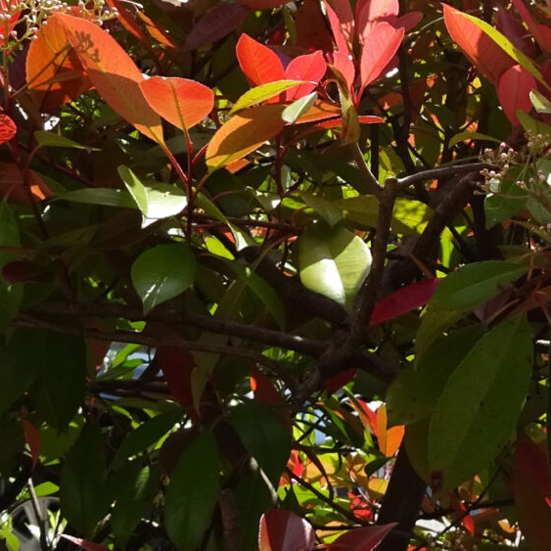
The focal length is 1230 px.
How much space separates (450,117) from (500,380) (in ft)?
1.01

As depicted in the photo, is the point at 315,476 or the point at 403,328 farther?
the point at 315,476

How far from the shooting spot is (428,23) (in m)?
0.89

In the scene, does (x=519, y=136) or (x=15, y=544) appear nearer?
(x=519, y=136)

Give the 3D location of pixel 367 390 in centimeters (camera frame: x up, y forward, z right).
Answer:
(-10, 107, 8)

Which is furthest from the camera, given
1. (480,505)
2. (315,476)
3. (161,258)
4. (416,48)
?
(315,476)

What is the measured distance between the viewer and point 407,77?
0.87m

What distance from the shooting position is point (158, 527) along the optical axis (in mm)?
1231

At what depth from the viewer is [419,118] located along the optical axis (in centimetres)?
98

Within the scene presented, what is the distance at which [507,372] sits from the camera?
70cm

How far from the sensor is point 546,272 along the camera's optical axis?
702mm

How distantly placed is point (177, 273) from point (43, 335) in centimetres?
22

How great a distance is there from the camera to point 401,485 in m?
0.99

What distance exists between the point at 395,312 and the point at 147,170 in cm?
17

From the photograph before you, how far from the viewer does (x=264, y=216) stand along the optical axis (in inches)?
35.8

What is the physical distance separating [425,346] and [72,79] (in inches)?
10.0

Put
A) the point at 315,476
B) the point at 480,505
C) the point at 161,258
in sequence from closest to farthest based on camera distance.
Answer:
1. the point at 161,258
2. the point at 480,505
3. the point at 315,476

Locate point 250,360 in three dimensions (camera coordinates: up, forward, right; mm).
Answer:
(-60, 868, -18)

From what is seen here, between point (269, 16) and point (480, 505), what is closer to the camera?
point (269, 16)

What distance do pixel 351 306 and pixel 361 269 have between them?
0.03 m

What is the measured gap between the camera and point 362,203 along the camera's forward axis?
774 millimetres

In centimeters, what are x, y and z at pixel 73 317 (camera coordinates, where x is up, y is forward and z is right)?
(-3, 77, -13)

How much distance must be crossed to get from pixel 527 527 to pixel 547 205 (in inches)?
15.9
